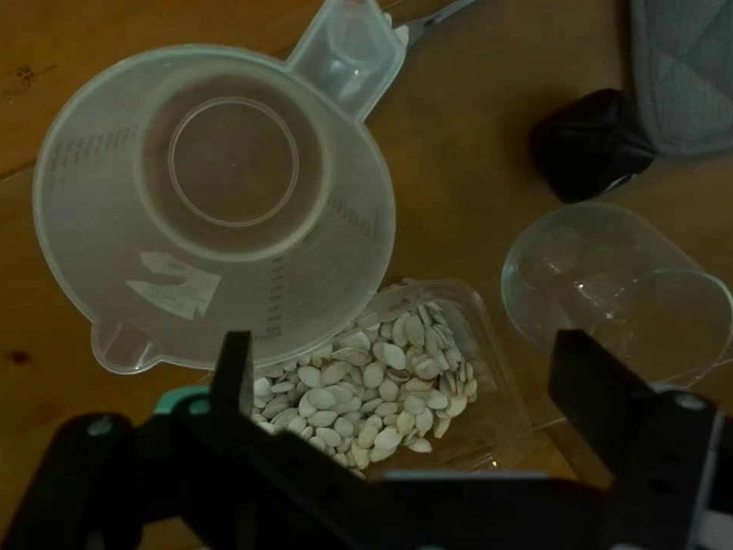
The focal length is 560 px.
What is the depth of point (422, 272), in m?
0.360
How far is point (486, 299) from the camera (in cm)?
37.0
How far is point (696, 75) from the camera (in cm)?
31.8
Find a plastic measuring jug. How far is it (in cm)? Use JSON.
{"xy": [213, 197], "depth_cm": 32.9}
